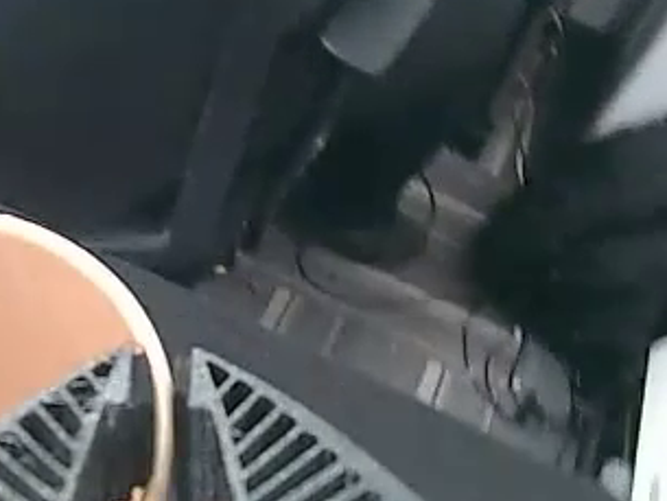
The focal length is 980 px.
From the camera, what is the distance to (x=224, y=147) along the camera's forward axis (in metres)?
0.710

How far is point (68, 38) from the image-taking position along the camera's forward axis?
26.39 inches

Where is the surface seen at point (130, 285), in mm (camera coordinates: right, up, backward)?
(-90, -16, -433)

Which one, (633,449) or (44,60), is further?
(633,449)

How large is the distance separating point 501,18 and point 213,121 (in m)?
0.396

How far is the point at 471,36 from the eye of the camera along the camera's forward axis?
38.74 inches

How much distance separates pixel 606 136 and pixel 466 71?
1.130ft

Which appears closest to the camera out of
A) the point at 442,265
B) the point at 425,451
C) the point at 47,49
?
the point at 425,451

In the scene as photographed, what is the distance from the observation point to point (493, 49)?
997 millimetres

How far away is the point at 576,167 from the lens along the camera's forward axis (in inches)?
50.55

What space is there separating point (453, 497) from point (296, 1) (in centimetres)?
35.6

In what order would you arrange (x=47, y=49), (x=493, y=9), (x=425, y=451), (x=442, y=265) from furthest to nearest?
(x=442, y=265), (x=493, y=9), (x=47, y=49), (x=425, y=451)

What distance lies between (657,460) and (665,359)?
0.539 ft

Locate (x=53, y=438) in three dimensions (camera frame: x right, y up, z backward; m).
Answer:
(-0.032, -0.021, -0.110)

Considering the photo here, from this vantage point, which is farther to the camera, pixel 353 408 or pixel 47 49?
pixel 47 49

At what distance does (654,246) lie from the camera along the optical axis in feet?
3.905

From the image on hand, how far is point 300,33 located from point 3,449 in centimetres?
59.8

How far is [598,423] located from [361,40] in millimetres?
615

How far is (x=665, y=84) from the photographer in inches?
55.83

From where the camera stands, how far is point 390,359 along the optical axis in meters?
1.212

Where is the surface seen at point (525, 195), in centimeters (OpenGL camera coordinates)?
(24.9, 7.2, -130.4)

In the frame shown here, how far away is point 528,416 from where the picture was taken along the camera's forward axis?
3.987 feet

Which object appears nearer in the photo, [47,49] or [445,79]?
[47,49]
